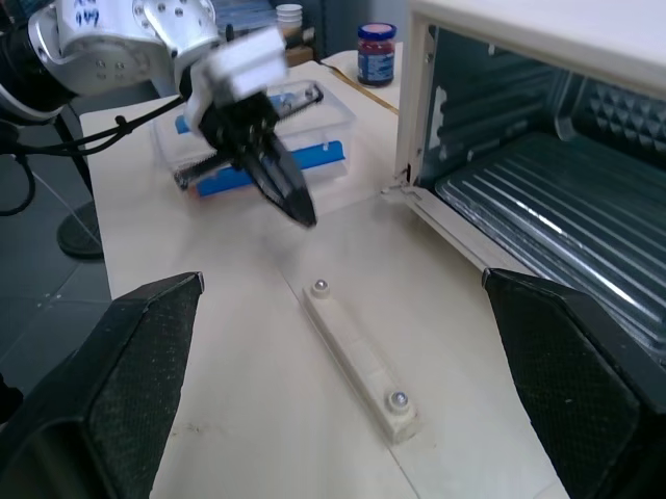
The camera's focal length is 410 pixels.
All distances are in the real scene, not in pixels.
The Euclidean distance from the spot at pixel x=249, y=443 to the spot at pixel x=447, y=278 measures 0.194 metres.
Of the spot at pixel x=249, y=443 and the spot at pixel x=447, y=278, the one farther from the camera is the spot at pixel x=447, y=278.
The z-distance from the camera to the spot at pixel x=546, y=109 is 0.402 metres.
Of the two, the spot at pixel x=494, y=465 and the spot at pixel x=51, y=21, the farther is the spot at pixel x=51, y=21.
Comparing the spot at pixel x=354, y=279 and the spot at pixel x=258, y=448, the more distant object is the spot at pixel x=354, y=279.
